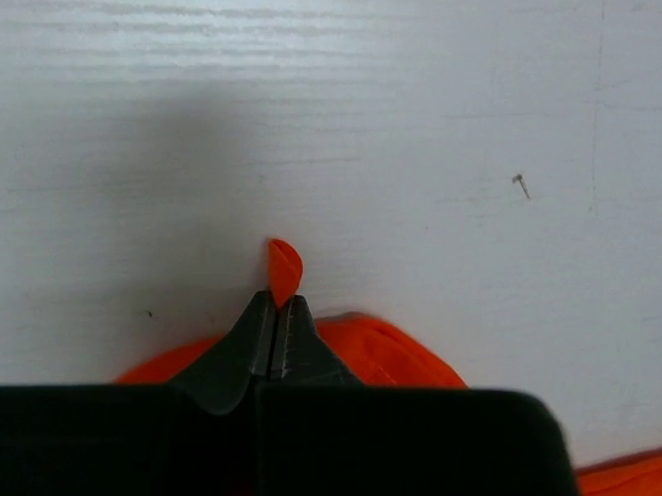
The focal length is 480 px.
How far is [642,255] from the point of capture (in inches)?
7.17

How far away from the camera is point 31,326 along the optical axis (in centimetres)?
13.2

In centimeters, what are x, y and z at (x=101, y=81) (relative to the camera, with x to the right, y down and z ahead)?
(-5.9, -4.3, 11.9)

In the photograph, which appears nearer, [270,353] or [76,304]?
[270,353]

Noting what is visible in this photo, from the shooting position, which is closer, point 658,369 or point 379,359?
point 379,359

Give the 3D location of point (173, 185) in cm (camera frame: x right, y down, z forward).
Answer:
(-4.4, -1.7, 13.1)

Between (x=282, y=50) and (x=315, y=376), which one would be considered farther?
(x=282, y=50)

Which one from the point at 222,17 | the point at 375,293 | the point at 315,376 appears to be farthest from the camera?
the point at 375,293

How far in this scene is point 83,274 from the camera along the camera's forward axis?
0.433 ft

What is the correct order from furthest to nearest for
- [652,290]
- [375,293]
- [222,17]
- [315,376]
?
[652,290], [375,293], [222,17], [315,376]

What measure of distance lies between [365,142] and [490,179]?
0.144ft

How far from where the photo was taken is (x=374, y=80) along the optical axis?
137mm

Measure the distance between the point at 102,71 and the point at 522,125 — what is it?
0.123m

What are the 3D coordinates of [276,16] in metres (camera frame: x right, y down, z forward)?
(-0.014, -0.061, 0.125)

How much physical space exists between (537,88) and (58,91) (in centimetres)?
13.7

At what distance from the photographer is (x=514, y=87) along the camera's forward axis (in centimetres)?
14.9

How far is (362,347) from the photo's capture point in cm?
15.8

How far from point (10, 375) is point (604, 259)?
200 millimetres

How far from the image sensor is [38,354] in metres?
0.135

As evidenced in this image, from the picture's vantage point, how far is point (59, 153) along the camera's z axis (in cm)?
12.1

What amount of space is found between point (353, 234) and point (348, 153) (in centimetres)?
2.5

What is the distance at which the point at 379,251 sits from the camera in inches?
6.05

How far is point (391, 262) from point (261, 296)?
44mm
